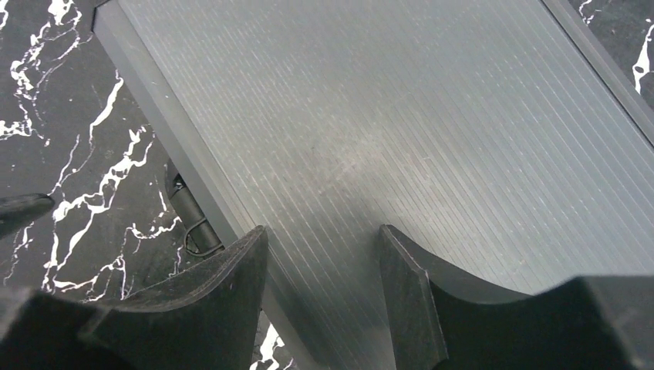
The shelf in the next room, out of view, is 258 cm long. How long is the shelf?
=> 258 cm
What is the direct line distance between the ribbed lid at pixel <401, 131> and the spot at pixel <176, 15>? Answer in cm.
=> 12.4 centimetres
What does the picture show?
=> A wrist or gripper camera looks down past two dark fingers at a flat, grey, finely ribbed object lying on a dark marble-patterned surface.
What's the distance to the spot at pixel <203, 37> from the camera position? Answer in cm.
=> 16.3 centimetres
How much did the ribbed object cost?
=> The photo can't tell that.
Depth-wise, how much farther is the spot at pixel <632, 35> than the spot at pixel <481, 212>? Answer in cm.
=> 9.8 centimetres
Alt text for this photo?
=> Black gripper fingers over a grey ribbed panel on a black surface with white veins.
